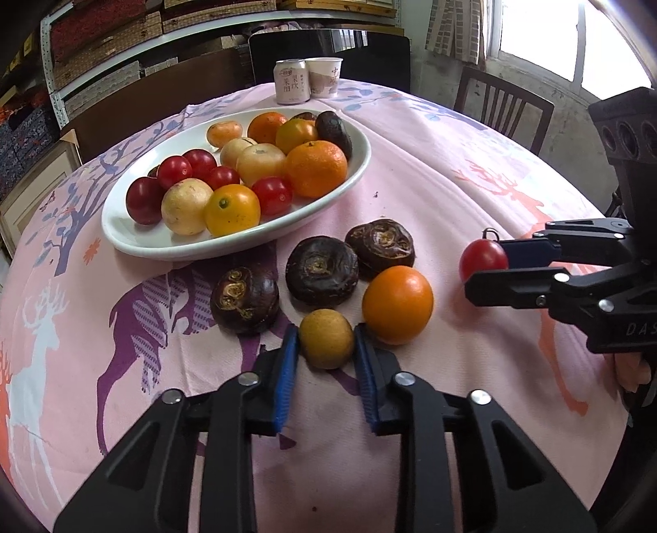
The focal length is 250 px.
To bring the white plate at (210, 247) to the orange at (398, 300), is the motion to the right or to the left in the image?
right
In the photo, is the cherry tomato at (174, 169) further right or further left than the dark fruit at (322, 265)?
left
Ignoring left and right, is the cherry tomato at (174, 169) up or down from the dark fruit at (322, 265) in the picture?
up
